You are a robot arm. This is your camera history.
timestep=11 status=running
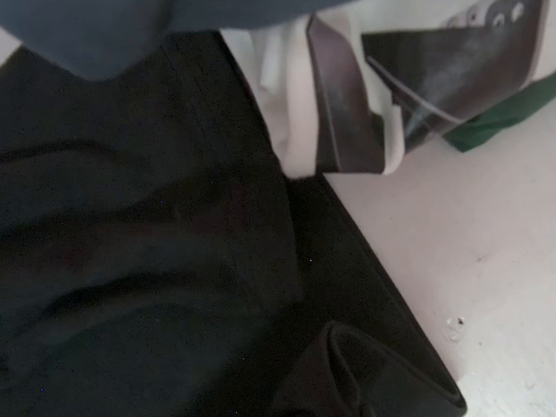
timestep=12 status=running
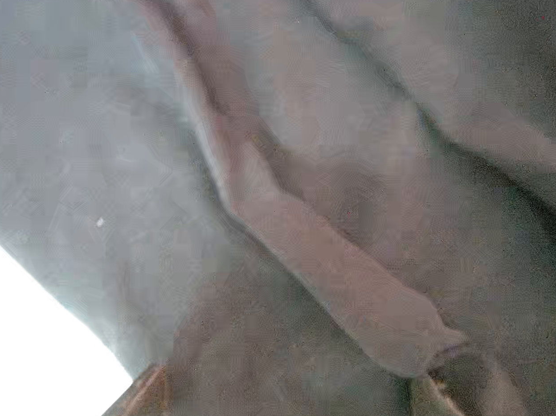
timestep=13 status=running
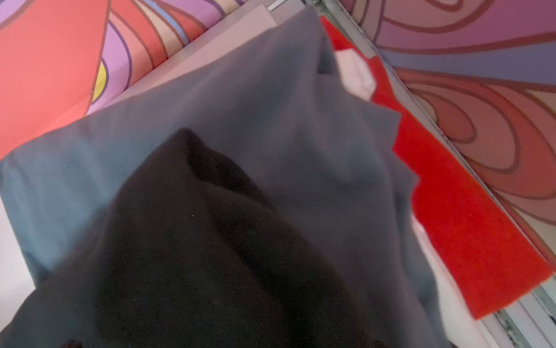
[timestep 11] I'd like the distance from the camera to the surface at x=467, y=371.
5.0 in
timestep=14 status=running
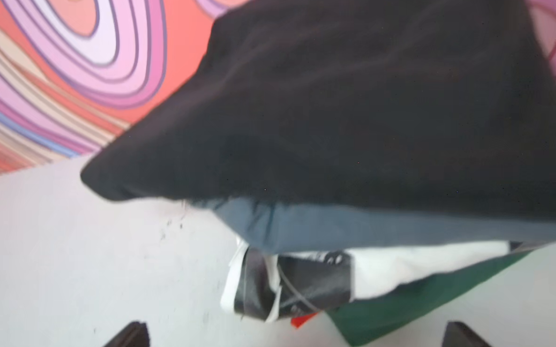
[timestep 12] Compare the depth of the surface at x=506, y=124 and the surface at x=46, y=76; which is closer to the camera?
the surface at x=506, y=124
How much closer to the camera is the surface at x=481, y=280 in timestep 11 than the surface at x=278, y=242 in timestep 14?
1.3 in
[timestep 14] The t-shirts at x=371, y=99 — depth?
5.5 in
